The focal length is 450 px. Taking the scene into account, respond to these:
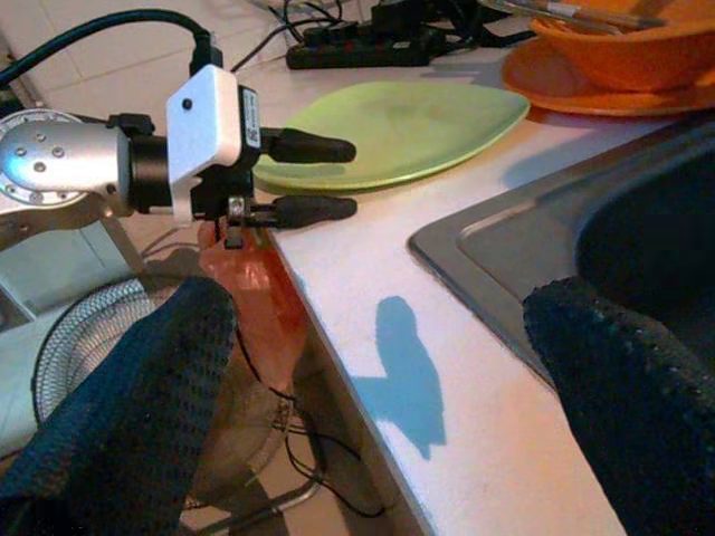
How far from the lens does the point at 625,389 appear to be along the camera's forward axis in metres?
0.07

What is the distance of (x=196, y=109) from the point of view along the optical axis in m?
0.21

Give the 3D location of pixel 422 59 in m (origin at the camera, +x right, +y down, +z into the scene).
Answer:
(0.090, -0.251, 0.555)

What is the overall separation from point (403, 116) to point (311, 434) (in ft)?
2.66

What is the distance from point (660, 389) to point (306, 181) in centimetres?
29.4

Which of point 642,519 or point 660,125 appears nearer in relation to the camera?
point 642,519

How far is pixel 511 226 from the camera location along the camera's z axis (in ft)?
0.82

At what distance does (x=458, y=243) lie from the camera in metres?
0.25

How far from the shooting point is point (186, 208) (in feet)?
0.84

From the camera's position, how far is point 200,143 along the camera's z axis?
0.21 m

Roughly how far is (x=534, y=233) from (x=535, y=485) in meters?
0.14

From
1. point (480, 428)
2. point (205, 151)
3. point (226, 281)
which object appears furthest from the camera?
point (226, 281)

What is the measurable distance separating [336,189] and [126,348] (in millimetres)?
261

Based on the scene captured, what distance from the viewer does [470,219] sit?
0.26m

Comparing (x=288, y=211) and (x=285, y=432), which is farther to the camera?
(x=285, y=432)

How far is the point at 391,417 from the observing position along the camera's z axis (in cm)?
18.2

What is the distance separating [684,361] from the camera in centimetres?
6.3

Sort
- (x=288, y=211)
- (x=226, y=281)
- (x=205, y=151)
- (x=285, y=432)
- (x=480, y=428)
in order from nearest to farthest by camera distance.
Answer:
(x=480, y=428) → (x=205, y=151) → (x=288, y=211) → (x=226, y=281) → (x=285, y=432)

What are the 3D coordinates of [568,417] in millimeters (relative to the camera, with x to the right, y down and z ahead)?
(42, 30, 84)

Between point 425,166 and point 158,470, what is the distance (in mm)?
276

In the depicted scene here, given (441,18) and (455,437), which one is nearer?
(455,437)

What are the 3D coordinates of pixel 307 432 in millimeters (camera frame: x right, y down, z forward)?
(-100, 397, 1018)
